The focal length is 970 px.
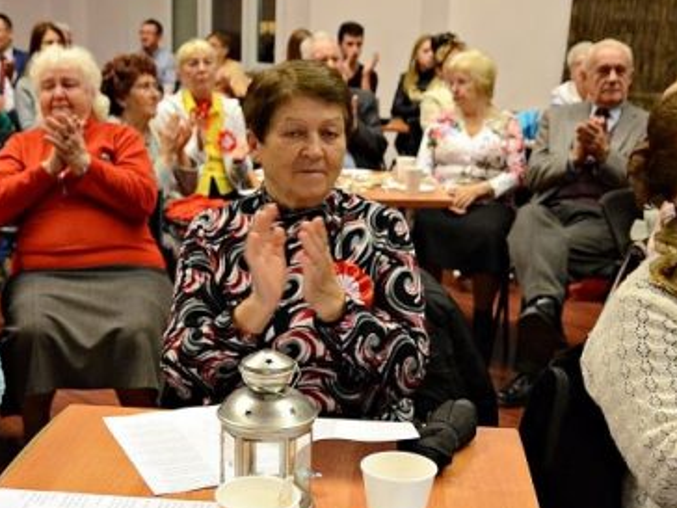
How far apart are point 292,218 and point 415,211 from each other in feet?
9.20

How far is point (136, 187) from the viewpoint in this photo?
10.2ft

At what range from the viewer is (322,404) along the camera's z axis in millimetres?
1848

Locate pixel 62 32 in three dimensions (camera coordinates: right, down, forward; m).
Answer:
(-2.14, -1.71, 7.53)

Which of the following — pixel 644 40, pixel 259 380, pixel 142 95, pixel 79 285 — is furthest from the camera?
pixel 644 40

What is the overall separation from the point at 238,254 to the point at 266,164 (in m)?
0.20

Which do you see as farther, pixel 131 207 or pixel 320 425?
pixel 131 207

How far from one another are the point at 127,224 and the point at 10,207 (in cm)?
38

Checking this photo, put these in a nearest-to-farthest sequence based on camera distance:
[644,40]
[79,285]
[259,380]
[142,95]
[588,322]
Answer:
[259,380], [79,285], [142,95], [588,322], [644,40]

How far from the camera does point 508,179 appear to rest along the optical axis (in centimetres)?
466

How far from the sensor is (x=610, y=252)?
4266mm

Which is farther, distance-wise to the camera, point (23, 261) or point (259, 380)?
point (23, 261)

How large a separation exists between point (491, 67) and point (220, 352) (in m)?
3.24

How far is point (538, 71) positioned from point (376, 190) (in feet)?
12.2

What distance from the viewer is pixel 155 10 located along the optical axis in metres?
10.9

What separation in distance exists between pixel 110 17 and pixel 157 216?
307 inches

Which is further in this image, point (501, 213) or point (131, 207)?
point (501, 213)

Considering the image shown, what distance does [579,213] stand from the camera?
173 inches

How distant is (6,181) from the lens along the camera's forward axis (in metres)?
3.02

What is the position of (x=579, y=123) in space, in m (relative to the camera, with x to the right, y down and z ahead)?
(1.10, -0.59, 4.54)

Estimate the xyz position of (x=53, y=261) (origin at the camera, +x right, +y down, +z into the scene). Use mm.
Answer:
(-930, 25, 3108)

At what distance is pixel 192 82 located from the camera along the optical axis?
4775mm

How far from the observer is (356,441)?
1507mm
